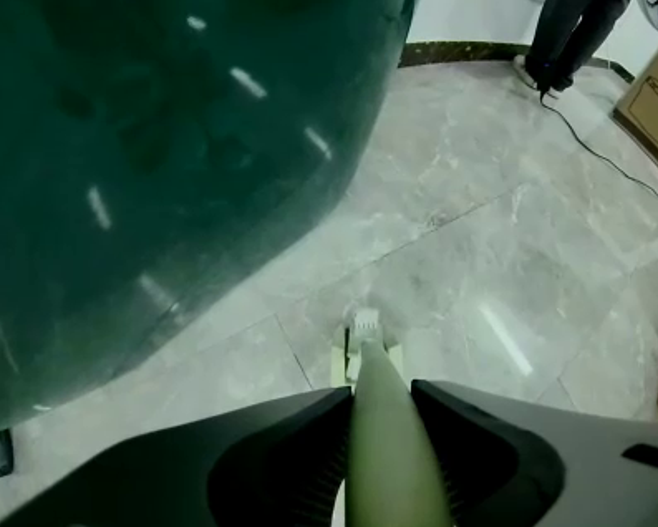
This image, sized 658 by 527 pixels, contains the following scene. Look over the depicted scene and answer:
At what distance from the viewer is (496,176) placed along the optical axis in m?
0.529

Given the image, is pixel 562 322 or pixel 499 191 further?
pixel 499 191

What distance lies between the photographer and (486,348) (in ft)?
1.270

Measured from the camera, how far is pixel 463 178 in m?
0.532

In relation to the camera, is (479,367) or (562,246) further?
(562,246)

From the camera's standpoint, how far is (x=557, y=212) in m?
0.476

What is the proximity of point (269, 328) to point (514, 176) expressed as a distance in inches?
27.23

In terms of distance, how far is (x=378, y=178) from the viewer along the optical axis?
0.547m

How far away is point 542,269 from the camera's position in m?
0.427

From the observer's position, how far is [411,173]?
1.793ft

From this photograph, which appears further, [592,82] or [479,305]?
[592,82]

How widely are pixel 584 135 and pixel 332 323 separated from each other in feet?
3.777

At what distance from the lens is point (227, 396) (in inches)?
16.02

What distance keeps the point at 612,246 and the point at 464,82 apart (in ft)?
2.474

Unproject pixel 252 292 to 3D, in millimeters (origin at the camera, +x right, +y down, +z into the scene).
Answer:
(-143, 54, 472)

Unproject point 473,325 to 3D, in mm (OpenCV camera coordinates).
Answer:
(263, 119, 406)

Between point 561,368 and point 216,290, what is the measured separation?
677 millimetres

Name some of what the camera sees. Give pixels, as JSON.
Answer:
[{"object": "handle", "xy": [395, 497]}]
